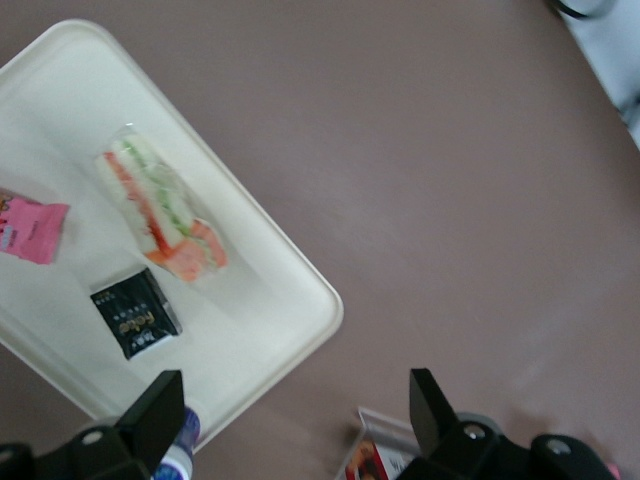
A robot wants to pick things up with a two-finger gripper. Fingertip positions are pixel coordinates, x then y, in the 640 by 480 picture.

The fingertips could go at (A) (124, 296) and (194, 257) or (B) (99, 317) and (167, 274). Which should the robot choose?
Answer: B

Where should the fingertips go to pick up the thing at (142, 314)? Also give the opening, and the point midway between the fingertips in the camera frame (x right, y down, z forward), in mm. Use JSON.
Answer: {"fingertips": [[103, 327], [179, 290]], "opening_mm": 81, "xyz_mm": [-179, 67, 376]}

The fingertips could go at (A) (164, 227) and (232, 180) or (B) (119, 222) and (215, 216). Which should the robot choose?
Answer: B

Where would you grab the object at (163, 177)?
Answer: [[131, 244], [197, 195]]

